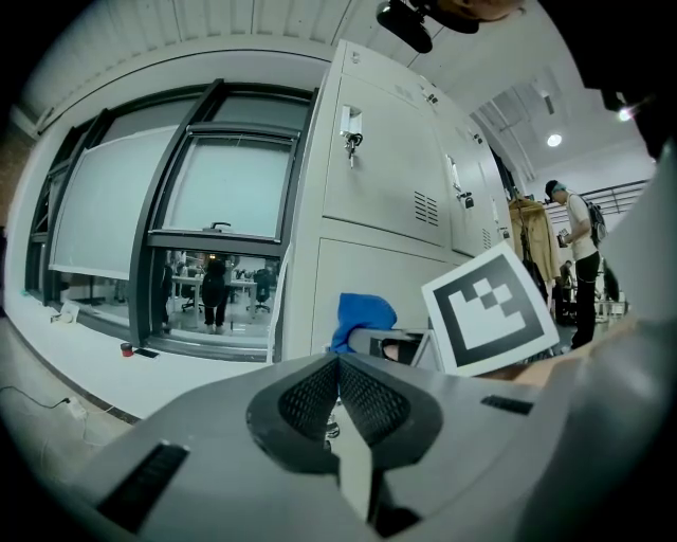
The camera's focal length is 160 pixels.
Input: If I'm looking through this camera, how far away is the spot at pixel (321, 395) (cm)?
Output: 8.3
Input: Range to the spot at pixel (222, 141) (cm)?
Output: 82.0
Input: In this image, which is closer: the spot at pixel (336, 348) or the spot at pixel (255, 335)?
Output: spot at pixel (336, 348)
